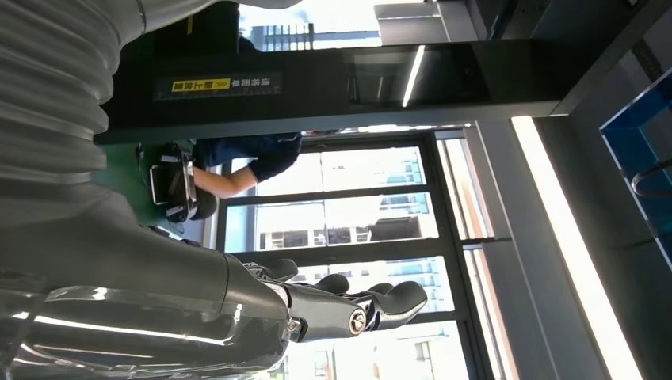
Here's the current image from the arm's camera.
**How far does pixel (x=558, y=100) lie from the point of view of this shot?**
approximately 521 millimetres

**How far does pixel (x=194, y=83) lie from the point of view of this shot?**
approximately 551 millimetres

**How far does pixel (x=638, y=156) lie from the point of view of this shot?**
approximately 1415 millimetres

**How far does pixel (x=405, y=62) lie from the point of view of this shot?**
approximately 564 millimetres

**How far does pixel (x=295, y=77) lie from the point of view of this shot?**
approximately 545 millimetres

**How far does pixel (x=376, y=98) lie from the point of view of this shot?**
approximately 533 millimetres

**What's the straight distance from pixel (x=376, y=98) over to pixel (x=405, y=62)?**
approximately 92 millimetres

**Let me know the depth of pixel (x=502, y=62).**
approximately 561 millimetres

